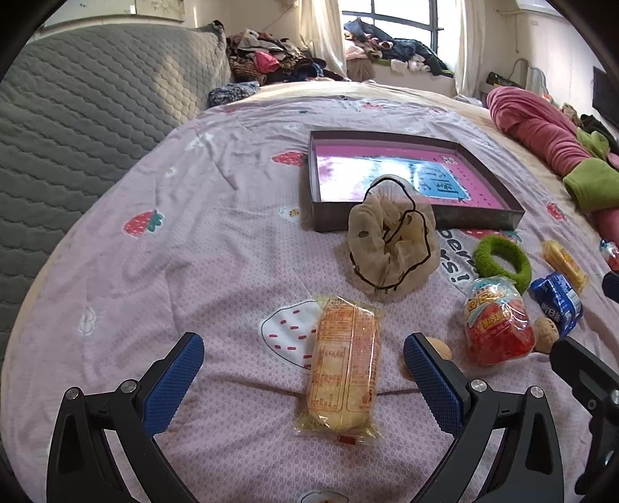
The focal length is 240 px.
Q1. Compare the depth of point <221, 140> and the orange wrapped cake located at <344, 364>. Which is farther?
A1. point <221, 140>

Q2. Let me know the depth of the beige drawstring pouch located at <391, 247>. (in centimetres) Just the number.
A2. 20

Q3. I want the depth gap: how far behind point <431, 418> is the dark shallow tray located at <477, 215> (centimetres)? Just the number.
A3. 12

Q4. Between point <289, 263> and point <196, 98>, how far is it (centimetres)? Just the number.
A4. 106

